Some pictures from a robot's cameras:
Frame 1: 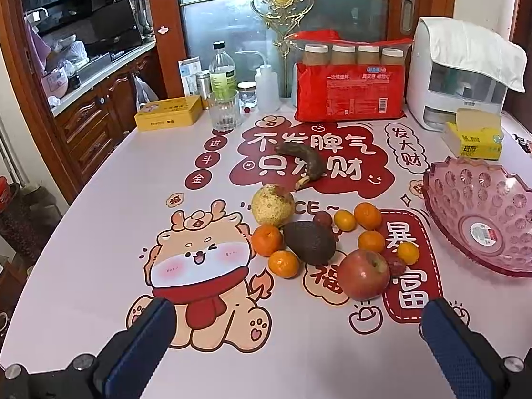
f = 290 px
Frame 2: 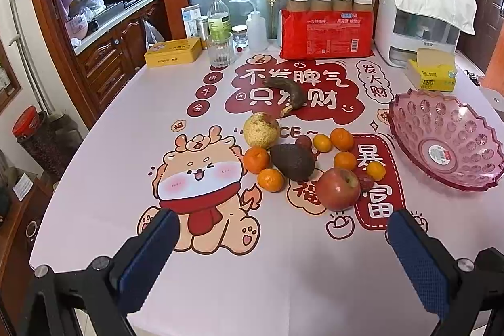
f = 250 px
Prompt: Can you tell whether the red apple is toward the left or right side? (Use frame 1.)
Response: Right.

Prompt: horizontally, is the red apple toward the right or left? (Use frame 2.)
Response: Right.

